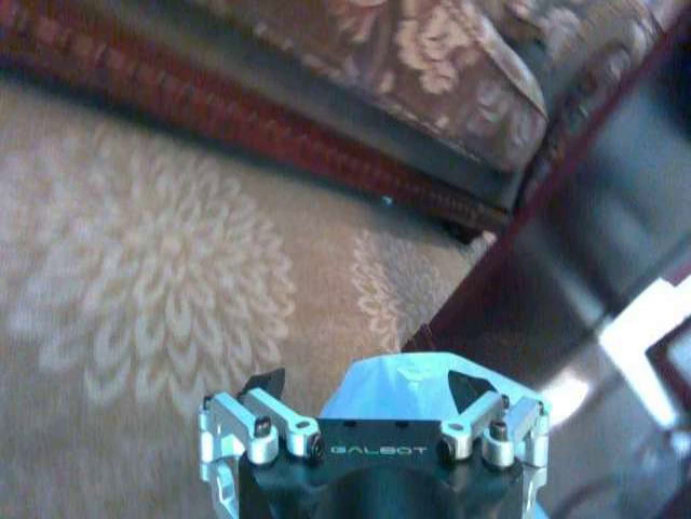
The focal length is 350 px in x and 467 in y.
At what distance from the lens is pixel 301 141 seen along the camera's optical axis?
29.55 inches

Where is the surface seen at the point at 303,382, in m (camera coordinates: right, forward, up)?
(-0.077, 0.581, -0.146)

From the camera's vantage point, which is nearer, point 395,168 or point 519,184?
point 395,168

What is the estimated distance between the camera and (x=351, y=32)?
0.580m

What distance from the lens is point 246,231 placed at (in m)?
0.695

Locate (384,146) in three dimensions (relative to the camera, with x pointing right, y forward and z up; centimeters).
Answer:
(8.5, 88.2, 22.0)

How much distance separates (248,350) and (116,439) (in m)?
0.198

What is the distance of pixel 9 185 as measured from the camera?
1.553 ft

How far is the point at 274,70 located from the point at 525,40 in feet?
2.575

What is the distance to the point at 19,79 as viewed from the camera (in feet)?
1.879

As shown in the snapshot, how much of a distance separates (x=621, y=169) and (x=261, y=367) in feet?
2.220

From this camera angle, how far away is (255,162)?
83.4 centimetres

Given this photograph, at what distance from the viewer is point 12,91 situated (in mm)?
554

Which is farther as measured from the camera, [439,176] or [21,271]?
[439,176]

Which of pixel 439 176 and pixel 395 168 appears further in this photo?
pixel 439 176

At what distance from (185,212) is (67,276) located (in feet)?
0.679

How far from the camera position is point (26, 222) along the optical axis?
0.460 m

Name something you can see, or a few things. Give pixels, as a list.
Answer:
- bag [394, 391]
